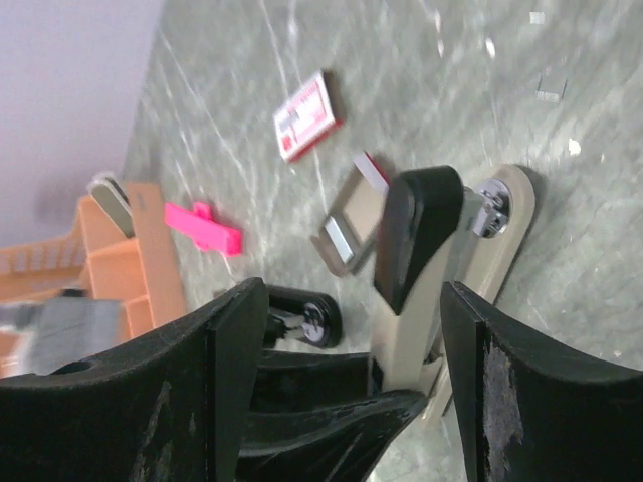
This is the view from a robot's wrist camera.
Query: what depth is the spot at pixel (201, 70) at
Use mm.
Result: Maybe 489mm.
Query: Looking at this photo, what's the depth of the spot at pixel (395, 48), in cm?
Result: Maybe 25.6cm.
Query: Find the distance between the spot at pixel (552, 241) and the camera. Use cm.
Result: Depth: 18.6cm.
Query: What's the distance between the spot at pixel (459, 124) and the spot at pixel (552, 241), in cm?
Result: Just about 7.8cm.
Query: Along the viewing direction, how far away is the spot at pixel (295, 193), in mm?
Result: Close to 355mm.
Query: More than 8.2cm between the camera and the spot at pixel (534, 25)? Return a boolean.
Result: True
